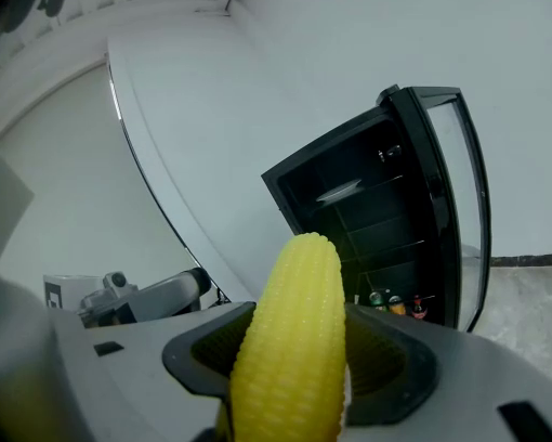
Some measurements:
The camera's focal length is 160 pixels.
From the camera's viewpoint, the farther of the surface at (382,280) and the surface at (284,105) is the surface at (284,105).
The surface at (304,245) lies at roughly 107 mm from the camera.
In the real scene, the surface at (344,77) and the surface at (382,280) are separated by 1157 mm, point to point.
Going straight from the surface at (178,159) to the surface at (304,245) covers 852 mm.
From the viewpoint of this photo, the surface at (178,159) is 728 mm away.
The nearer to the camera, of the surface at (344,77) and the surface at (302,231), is the surface at (302,231).
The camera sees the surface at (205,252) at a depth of 750 mm.
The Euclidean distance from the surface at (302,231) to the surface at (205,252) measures 513 mm.
